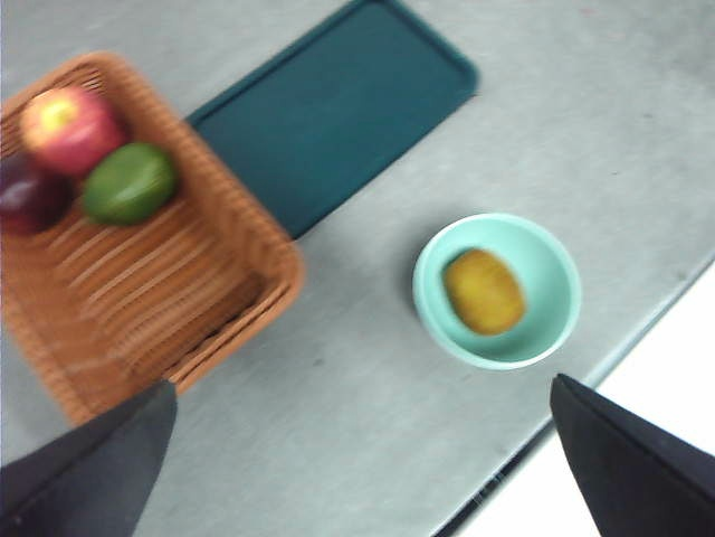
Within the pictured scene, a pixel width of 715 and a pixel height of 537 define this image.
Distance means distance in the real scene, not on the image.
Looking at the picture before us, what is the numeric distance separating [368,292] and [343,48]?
0.259 meters

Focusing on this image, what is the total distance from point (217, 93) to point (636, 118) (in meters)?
0.412

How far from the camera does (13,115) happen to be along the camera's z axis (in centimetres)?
43.6

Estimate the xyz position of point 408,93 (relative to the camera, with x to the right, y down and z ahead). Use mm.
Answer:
(42, -174, 502)

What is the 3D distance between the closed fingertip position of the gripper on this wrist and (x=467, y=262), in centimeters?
30.2

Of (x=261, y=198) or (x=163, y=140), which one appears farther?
(x=261, y=198)

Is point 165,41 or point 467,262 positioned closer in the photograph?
point 467,262

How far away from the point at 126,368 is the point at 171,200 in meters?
0.151

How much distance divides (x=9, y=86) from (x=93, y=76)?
0.142 m

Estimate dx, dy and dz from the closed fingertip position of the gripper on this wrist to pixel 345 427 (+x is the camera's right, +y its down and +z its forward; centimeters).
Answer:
(-1.7, 9.7, 28.5)

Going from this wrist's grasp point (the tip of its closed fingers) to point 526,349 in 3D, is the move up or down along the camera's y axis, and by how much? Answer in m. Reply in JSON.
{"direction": "down", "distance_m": 0.032}

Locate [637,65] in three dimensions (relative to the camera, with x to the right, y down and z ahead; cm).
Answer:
(27.3, -20.5, 51.3)

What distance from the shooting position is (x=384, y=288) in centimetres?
44.5

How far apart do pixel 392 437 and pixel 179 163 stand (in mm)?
290

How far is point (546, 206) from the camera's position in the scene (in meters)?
0.467

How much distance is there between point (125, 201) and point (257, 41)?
232mm

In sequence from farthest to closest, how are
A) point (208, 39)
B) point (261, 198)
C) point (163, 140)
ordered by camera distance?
point (208, 39) → point (261, 198) → point (163, 140)

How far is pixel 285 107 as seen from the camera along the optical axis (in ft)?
1.640

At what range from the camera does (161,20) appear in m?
0.542

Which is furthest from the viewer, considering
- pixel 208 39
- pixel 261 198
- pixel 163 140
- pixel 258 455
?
pixel 208 39

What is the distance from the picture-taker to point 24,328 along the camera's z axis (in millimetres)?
379

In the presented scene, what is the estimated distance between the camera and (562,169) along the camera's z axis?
0.478m

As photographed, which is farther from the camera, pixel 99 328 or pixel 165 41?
pixel 165 41

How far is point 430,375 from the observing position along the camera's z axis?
42.1 cm

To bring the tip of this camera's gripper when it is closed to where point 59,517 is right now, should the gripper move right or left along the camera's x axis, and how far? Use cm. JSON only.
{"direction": "left", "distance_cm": 5.1}

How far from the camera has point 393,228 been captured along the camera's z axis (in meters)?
0.463

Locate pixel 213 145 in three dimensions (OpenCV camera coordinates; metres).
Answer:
(-0.146, -0.119, 0.488)
